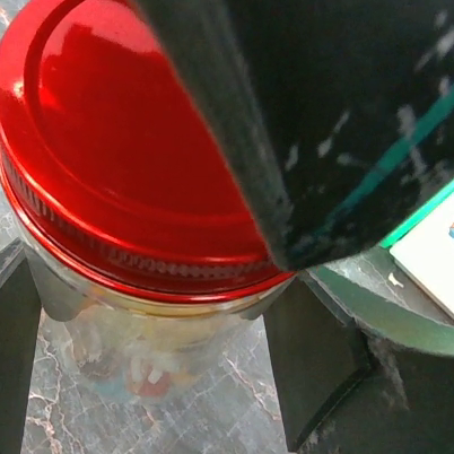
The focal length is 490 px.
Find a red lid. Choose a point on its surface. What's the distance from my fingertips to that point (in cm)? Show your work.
Where the fingertips would meet: pixel (155, 239), depth: about 15.0 cm
Red lid: pixel (124, 197), depth: about 6.6 cm
Ahead = object depth - fingertip depth = 6.6 - 15.0 = -8.4 cm
Right of the fingertips: about -0.3 cm
Down from the fingertips: about -1.5 cm
Straight-line distance = sqrt(ahead^2 + right^2 + down^2) = sqrt((-8.4)^2 + (-0.3)^2 + (-1.5)^2) = 8.5 cm
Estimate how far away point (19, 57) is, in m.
0.075
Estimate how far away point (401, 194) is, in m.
0.050
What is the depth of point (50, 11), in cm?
8.0
